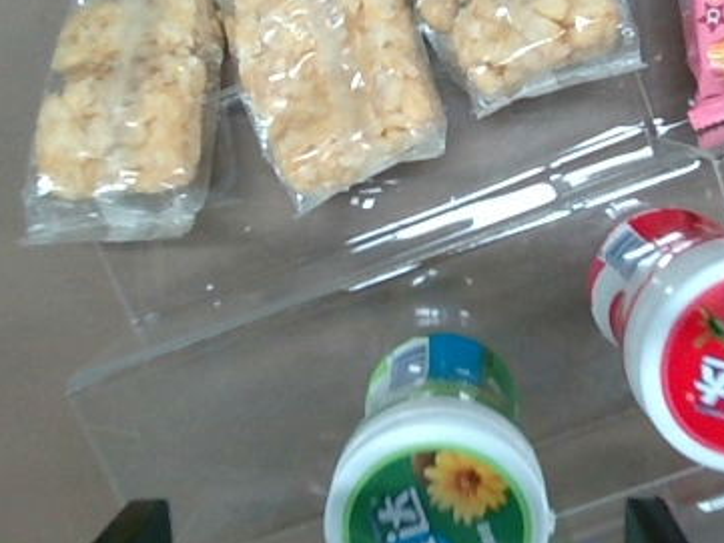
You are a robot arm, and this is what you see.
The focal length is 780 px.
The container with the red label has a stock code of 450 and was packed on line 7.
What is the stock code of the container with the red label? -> Its stock code is 450.
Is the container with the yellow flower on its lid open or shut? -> Shut
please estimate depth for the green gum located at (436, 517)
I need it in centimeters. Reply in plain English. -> Looks like 18.6 cm.
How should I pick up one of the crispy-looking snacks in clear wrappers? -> Gently, without crushing it
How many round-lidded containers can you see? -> There are two round-lidded containers.
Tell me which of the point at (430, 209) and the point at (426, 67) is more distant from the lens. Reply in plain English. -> The point at (430, 209), by depth.
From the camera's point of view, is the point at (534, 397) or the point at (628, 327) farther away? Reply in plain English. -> I think the point at (534, 397).
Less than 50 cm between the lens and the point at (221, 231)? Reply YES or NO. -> YES
